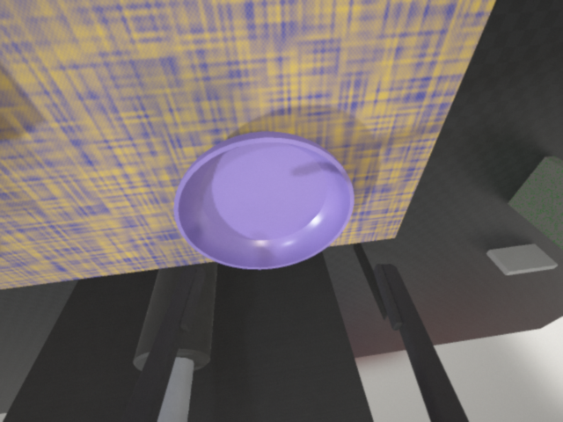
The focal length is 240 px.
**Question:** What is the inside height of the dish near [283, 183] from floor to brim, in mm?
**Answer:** approximately 18 millimeters

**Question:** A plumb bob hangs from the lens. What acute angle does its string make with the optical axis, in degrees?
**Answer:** approximately 44°

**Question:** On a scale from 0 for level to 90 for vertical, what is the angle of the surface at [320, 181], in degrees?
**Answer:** approximately 0°

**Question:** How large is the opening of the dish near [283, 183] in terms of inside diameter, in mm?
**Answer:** approximately 100 millimeters

